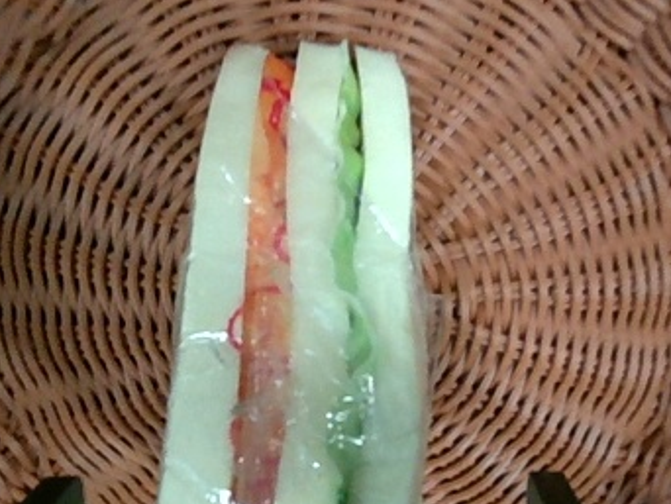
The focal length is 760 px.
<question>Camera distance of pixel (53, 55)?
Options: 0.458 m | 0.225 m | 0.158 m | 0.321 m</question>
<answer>0.225 m</answer>
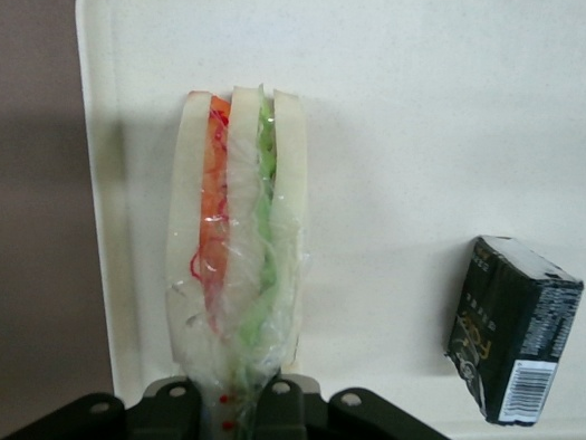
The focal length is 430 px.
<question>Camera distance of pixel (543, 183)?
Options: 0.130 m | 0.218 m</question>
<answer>0.218 m</answer>
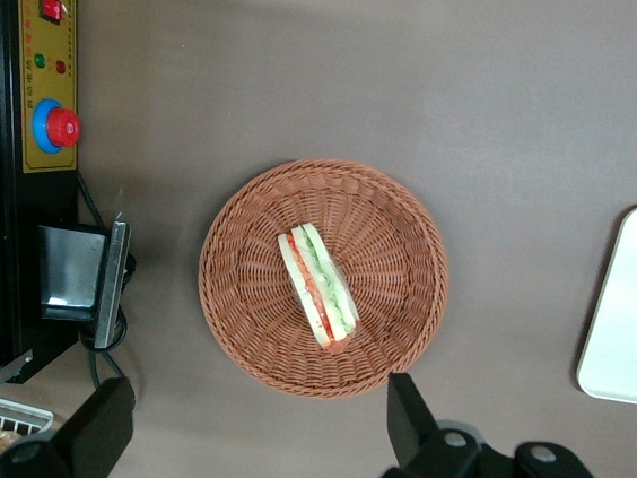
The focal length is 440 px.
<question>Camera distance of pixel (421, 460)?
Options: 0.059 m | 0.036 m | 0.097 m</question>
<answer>0.097 m</answer>
